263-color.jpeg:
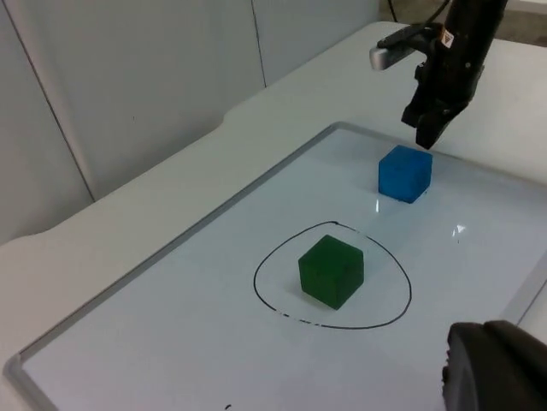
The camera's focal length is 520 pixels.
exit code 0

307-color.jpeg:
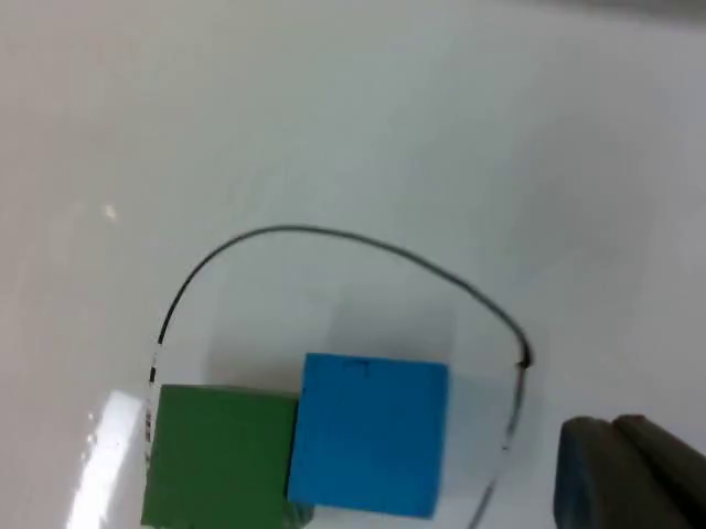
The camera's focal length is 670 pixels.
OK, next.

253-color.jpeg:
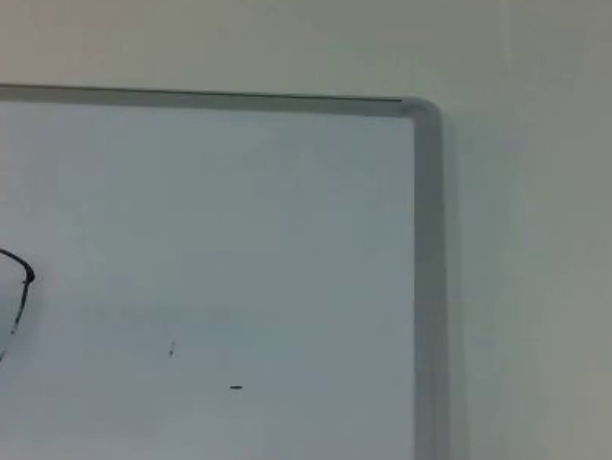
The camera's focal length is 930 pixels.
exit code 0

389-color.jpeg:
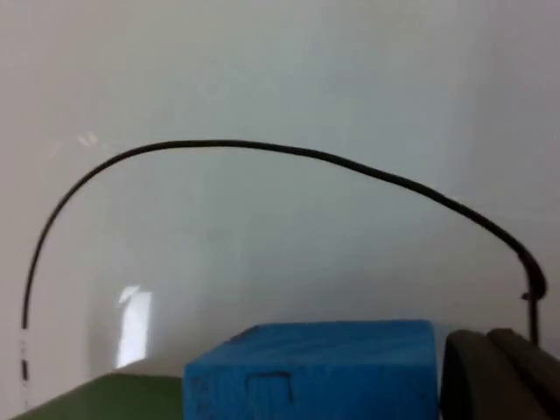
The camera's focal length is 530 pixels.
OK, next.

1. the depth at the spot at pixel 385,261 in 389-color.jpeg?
around 0.148 metres
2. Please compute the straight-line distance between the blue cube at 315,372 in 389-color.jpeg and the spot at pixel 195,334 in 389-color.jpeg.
around 0.073 metres
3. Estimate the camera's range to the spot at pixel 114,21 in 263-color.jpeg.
around 0.729 metres
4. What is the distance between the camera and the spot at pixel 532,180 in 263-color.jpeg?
around 0.674 metres
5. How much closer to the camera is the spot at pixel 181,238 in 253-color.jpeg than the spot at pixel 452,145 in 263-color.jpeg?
0.253 metres
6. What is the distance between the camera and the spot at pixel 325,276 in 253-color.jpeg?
around 0.489 metres
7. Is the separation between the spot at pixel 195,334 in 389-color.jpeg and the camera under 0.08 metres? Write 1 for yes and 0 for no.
0
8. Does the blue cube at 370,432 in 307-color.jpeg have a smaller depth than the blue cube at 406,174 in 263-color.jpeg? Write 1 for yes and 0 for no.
1
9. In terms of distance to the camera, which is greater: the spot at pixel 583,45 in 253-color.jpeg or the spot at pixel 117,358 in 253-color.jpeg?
the spot at pixel 583,45 in 253-color.jpeg
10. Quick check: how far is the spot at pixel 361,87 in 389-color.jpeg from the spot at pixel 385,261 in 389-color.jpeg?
around 0.050 metres
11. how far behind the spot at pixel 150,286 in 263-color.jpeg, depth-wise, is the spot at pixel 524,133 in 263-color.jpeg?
around 0.145 metres
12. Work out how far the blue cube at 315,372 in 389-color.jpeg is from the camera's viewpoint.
around 0.098 metres
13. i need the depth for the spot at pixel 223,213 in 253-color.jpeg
around 0.521 metres
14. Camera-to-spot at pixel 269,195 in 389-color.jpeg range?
around 0.158 metres
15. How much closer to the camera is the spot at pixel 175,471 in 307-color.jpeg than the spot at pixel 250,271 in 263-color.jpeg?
0.379 metres
